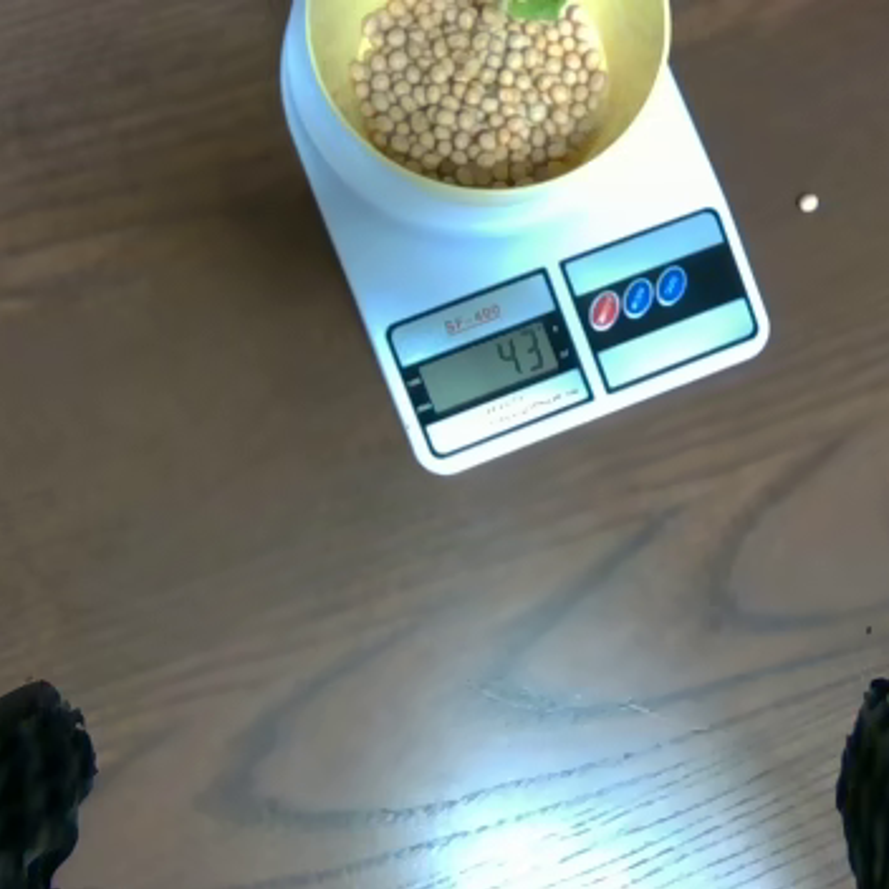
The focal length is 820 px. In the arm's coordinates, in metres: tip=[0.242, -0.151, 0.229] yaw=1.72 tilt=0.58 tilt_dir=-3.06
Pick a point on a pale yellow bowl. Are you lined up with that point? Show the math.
Pale yellow bowl: at (632, 79)
Going straight down, the gripper lands at: (441, 609)
Offset right in the picture ≈ 0.063 m
Offset up in the picture ≈ 0.188 m
Picture right, in the arm's axes = (cos(yaw), sin(yaw)) = (cos(1.72), sin(1.72)) = (-0.149, 0.989)
Picture up, in the arm's axes = (-sin(yaw), cos(yaw)) = (-0.989, -0.149)
Move = offset right × picture right + offset up × picture up = 0.063 × (-0.149, 0.989) + 0.188 × (-0.989, -0.149) = (-0.195, 0.034) m
New position = tip + move = (0.242, -0.151) + (-0.195, 0.034) = (0.047, -0.117) m
Length of the move = √((-0.195)² + 0.034²) = 0.198 m
Lined up (within 0.02 m)? 0.198 ≥ 0.02, so no
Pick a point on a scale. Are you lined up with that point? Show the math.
Scale: at (554, 304)
Going straight down, the gripper lands at: (441, 609)
Offset right in the picture ≈ 0.041 m
Offset up in the picture ≈ 0.119 m
Picture right, in the arm's axes = (cos(yaw), sin(yaw)) = (cos(1.72), sin(1.72)) = (-0.149, 0.989)
Picture up, in the arm's axes = (-sin(yaw), cos(yaw)) = (-0.989, -0.149)
Move = offset right × picture right + offset up × picture up = 0.041 × (-0.149, 0.989) + 0.119 × (-0.989, -0.149) = (-0.124, 0.023) m
New position = tip + move = (0.242, -0.151) + (-0.124, 0.023) = (0.118, -0.128) m
Length of the move = √((-0.124)² + 0.023²) = 0.126 m
Lined up (within 0.02 m)? 0.126 ≥ 0.02, so no
